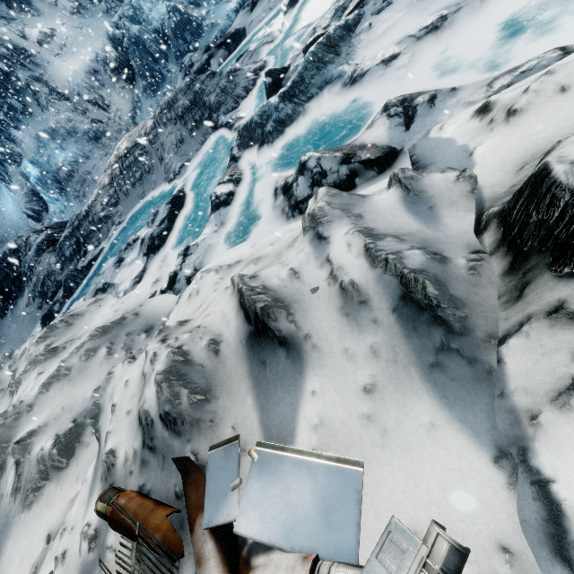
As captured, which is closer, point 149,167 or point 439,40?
point 439,40

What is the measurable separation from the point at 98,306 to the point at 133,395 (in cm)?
654

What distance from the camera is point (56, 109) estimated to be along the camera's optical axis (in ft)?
72.0

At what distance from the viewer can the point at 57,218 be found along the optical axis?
22141mm

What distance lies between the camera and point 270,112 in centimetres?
712

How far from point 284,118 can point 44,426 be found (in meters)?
7.72

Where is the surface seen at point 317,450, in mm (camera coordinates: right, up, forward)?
(221, -1202, 2107)

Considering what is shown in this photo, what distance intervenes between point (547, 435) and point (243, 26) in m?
20.5

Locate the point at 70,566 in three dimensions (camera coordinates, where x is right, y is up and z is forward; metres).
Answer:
(-2.21, -2.86, 2.93)

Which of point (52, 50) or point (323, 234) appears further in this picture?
point (52, 50)

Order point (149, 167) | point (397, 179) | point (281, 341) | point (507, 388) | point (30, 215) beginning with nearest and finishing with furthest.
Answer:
point (507, 388) → point (281, 341) → point (397, 179) → point (149, 167) → point (30, 215)

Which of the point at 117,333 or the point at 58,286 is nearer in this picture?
the point at 117,333

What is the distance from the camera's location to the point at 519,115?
275 cm

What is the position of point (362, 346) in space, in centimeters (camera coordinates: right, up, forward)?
(60, -47, 227)

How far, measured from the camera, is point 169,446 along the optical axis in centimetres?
271

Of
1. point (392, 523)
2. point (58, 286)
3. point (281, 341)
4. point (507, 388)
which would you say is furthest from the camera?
point (58, 286)

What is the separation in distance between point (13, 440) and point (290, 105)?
28.5 ft

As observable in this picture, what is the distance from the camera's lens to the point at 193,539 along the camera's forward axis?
6.55 ft

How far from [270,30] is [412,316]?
1706 centimetres

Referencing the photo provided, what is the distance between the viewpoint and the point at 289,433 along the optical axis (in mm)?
2322

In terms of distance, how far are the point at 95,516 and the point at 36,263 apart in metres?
15.9

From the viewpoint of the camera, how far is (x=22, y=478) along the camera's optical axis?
4.36m

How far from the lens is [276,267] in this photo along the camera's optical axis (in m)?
3.30
